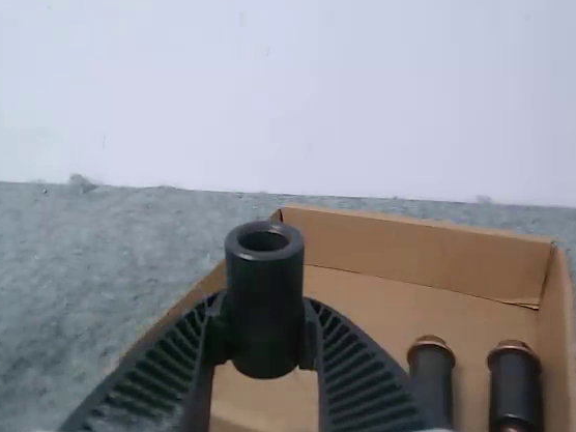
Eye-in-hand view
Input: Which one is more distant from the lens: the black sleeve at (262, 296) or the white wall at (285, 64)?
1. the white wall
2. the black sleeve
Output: 1.
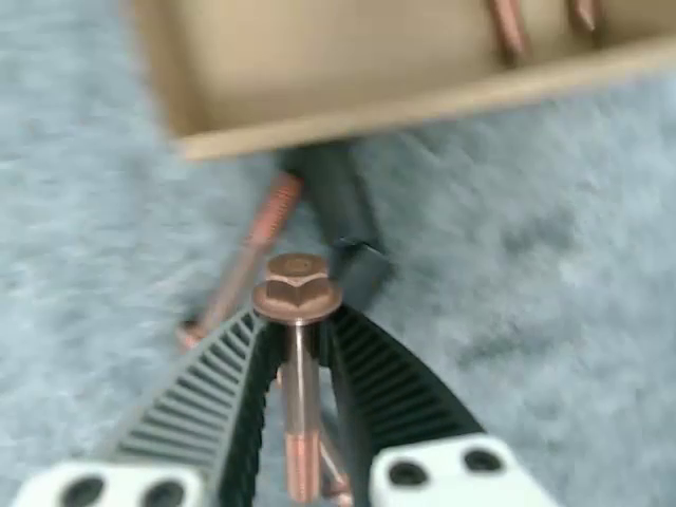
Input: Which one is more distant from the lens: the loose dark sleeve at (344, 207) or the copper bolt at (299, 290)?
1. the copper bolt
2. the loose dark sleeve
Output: 2.
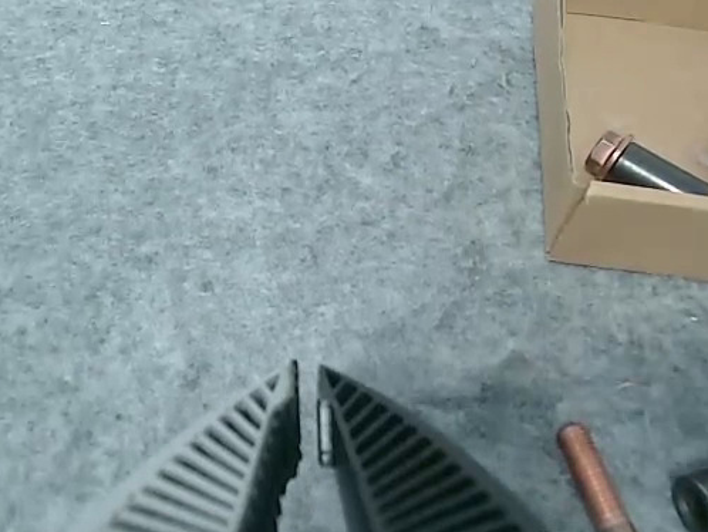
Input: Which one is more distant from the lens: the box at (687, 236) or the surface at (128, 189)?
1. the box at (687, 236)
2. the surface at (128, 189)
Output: 2.
